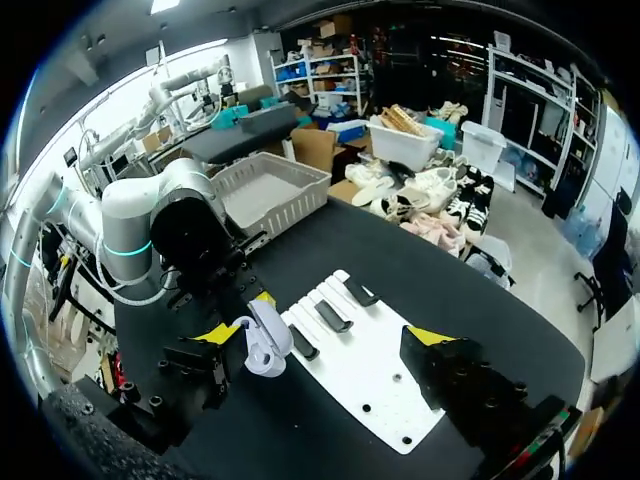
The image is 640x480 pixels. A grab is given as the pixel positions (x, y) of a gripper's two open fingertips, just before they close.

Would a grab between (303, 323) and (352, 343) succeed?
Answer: No

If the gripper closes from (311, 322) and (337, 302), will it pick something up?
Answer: Yes

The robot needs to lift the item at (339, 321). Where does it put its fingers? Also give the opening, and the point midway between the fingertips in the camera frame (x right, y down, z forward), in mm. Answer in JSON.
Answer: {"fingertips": [[323, 330], [343, 312]], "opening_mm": 43, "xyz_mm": [14, 108, 310]}

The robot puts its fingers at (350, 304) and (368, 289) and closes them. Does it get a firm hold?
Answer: Yes

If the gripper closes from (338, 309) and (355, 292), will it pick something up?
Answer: No

